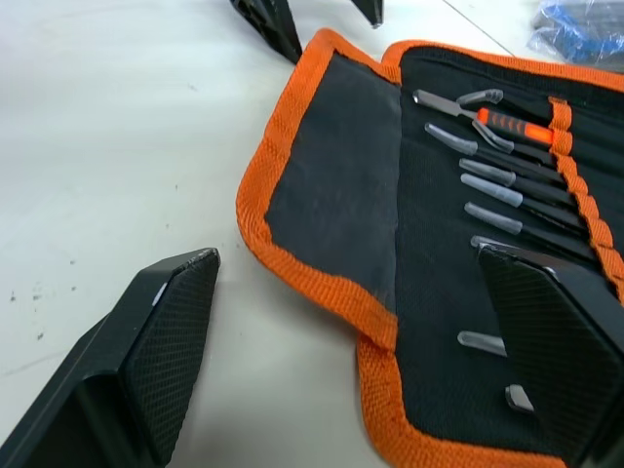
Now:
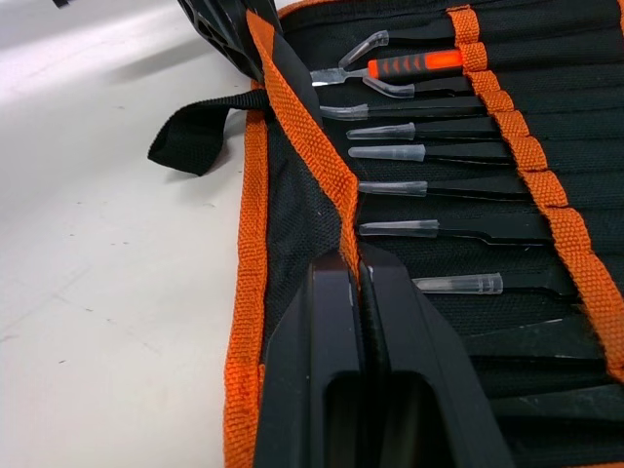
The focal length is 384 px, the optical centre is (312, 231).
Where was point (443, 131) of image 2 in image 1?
[532, 194]
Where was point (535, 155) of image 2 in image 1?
[605, 235]
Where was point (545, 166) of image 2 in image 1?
[611, 245]
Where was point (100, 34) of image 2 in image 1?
out of view
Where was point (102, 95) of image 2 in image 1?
[193, 66]
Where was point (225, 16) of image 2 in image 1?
moved
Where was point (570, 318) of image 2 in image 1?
out of view
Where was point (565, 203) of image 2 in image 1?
out of view
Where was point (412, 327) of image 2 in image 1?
on the gripper
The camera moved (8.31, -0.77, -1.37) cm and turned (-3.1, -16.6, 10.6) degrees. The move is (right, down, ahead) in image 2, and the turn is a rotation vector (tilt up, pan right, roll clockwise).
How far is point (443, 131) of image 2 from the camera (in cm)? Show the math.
In image 1: (532, 194)
Lens distortion: small
Corrected for the turn = (532, 194) rotated by (3.1, 16.6, -10.6) degrees = (701, 98)
Parallax in x = 701 - 443 = 258 px
Pixels from centre = 701 - 312 = 389 px
Depth = (focal length * move right - pixels from centre * move ahead) / parallax = (384 * 8.31 - 389 * (-1.37)) / 258 = (3191.04 - (-532.93)) / 258 = 3723.97 / 258 = 14.4 cm
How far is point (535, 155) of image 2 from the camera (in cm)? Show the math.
In image 1: (605, 235)
Lens distortion: small
Corrected for the turn = (605, 235) rotated by (3.1, 16.6, -10.6) degrees = (833, 126)
Parallax in x = 833 - 535 = 298 px
Pixels from centre = 833 - 312 = 521 px
Depth = (focal length * move right - pixels from centre * move ahead) / parallax = (384 * 8.31 - 521 * (-1.37)) / 298 = (3191.04 - (-713.77)) / 298 = 3904.81 / 298 = 13.1 cm
